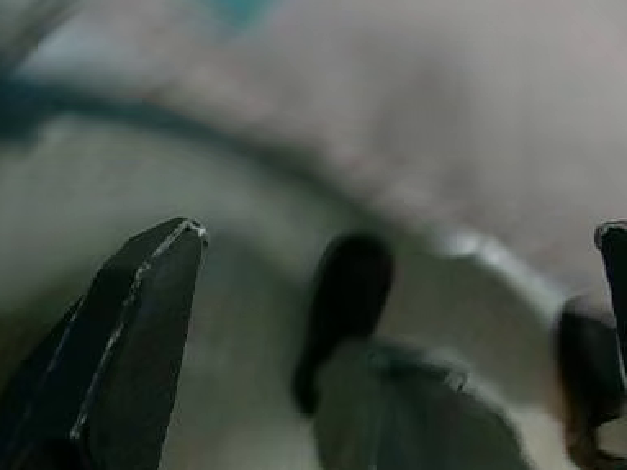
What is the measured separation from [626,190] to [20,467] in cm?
17.9

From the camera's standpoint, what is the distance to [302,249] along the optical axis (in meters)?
0.656

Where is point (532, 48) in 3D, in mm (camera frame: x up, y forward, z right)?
(55, 188, 64)

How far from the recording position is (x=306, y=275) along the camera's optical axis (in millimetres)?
674

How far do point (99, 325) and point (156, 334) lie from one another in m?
0.014

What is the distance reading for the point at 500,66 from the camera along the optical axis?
191mm

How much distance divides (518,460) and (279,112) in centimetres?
20.2

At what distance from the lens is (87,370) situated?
0.248ft

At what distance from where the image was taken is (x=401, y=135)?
0.209 m

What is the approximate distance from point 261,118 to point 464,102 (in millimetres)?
73

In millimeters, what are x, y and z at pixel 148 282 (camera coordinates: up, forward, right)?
(-6, 90, -22)

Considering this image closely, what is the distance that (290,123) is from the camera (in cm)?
22.6

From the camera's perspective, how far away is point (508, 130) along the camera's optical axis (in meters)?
0.196

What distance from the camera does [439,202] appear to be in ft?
0.701

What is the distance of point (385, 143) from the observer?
21.2cm

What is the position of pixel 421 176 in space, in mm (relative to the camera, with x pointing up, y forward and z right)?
(19, 212, 35)
